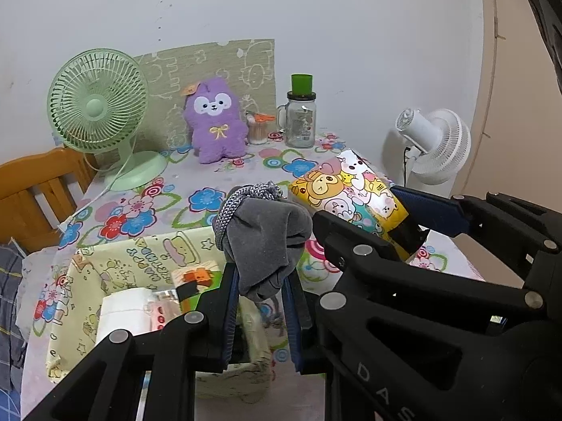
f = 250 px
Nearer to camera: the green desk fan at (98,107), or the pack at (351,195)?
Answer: The pack
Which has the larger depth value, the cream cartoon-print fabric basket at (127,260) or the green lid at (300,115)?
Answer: The green lid
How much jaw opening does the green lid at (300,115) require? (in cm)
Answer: 7.9 centimetres
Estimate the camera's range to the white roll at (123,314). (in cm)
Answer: 22.3 centimetres
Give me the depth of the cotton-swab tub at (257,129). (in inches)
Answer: 24.9 inches
